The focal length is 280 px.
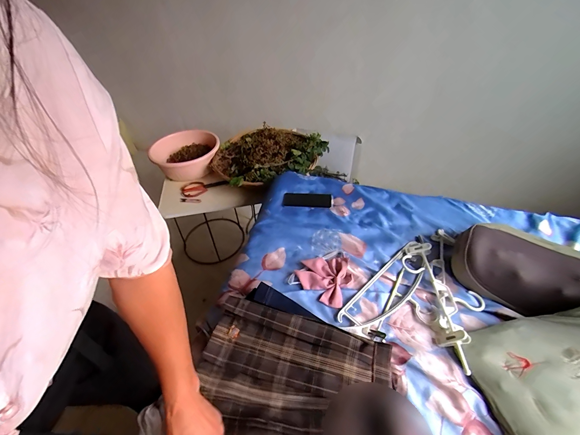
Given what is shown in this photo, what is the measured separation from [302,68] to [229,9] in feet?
1.823

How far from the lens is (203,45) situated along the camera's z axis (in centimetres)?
180.6

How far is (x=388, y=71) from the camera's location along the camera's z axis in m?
1.053

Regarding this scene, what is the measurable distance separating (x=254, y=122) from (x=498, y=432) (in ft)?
6.346

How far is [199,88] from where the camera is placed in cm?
203.0

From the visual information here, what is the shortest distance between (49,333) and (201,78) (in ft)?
6.917

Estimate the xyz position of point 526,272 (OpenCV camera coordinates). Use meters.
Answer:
(0.526, 0.123, 0.614)

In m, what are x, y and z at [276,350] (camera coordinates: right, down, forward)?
(-0.030, 0.285, 0.592)

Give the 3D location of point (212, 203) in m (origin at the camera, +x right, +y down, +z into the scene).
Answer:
(-0.333, -0.060, 1.191)

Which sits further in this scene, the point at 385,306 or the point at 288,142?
the point at 288,142

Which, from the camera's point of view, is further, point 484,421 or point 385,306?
point 385,306

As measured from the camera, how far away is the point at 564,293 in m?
0.577

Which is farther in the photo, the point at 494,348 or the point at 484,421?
the point at 494,348

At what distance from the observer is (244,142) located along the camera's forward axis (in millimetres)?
1270

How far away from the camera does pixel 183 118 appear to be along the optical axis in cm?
218.1

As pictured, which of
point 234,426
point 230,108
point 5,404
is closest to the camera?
point 5,404

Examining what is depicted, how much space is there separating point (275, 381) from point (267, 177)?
0.738 metres

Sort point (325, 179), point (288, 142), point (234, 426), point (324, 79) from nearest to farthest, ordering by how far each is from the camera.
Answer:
point (234, 426) → point (325, 179) → point (288, 142) → point (324, 79)

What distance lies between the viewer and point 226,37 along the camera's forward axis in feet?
5.575

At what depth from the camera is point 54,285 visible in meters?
0.237

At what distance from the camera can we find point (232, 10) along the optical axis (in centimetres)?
157.0

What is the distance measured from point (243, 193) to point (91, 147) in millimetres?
945

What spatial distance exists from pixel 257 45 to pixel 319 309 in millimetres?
1545
